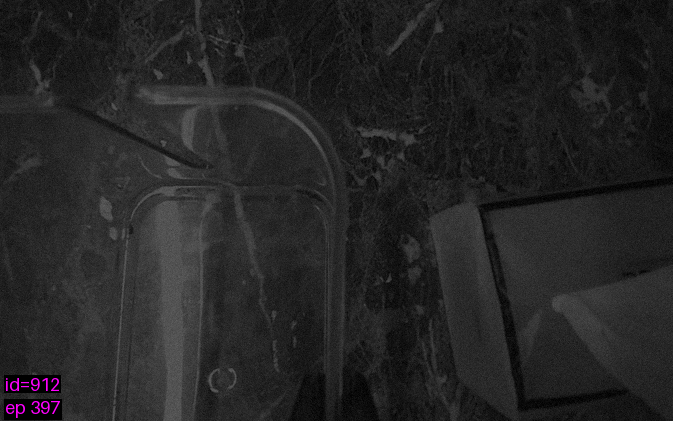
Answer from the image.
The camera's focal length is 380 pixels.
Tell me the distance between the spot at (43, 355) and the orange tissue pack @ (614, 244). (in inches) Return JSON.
{"result_in": 12.0}
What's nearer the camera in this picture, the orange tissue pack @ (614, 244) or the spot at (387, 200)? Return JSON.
{"result": "orange tissue pack @ (614, 244)"}
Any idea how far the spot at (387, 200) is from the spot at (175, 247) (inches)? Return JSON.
{"result_in": 5.2}
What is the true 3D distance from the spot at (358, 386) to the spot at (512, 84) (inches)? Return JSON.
{"result_in": 9.2}
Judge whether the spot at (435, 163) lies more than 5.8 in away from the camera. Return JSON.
{"result": true}
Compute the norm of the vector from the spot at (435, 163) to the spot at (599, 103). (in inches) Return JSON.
{"result_in": 4.7}
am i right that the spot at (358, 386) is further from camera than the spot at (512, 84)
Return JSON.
{"result": false}
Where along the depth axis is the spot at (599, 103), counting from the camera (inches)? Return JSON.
{"result_in": 10.2}
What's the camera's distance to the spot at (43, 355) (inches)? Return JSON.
{"result_in": 9.0}
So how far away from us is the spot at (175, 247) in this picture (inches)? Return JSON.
{"result_in": 8.8}
